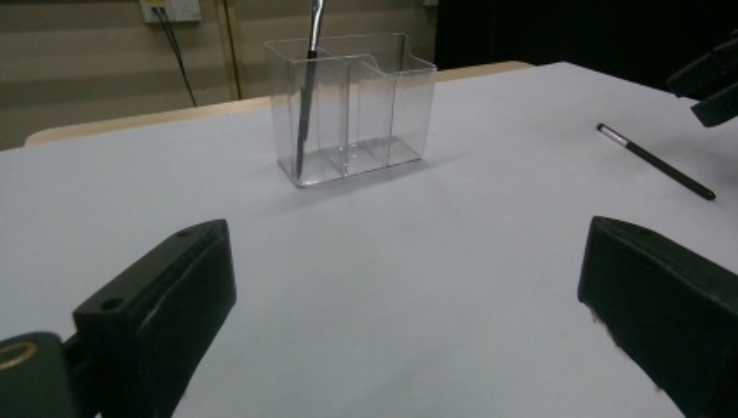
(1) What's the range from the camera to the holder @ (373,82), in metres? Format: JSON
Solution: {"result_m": 0.283}
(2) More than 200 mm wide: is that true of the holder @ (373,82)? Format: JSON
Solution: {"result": false}
